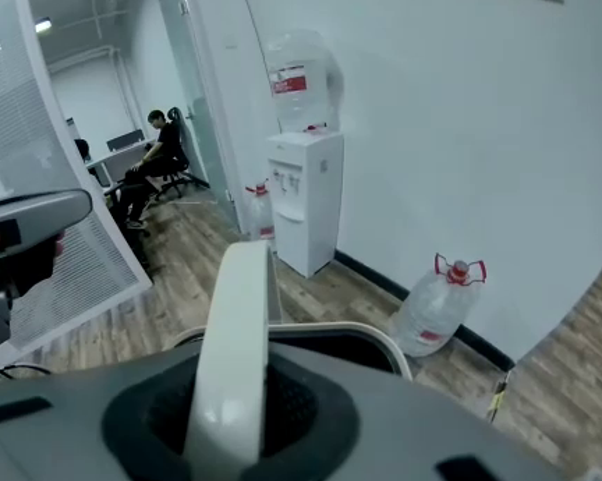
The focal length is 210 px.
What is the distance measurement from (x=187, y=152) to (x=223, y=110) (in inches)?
75.87

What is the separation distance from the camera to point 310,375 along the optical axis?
0.236ft

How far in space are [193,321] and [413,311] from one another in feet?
3.813

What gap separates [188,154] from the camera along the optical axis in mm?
2697

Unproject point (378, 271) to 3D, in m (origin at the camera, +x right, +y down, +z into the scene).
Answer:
(0.474, 0.184, 1.296)

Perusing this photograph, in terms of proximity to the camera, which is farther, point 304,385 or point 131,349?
point 131,349

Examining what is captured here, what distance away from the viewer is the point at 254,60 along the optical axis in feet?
3.541

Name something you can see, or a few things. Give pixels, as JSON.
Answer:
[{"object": "white strap", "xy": [236, 345]}]

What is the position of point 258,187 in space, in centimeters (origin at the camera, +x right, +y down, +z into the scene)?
(-27.5, -35.6, 136.0)

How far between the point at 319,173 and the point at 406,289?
0.807m

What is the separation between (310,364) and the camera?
78mm

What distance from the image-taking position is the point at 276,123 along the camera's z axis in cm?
127.4

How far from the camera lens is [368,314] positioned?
3.861 ft

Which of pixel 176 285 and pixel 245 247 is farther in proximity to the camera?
pixel 176 285

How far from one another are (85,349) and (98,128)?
15.175 ft

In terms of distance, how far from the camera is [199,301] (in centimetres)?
122.8

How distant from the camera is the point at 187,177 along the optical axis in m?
3.048

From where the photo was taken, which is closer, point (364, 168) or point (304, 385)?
point (304, 385)
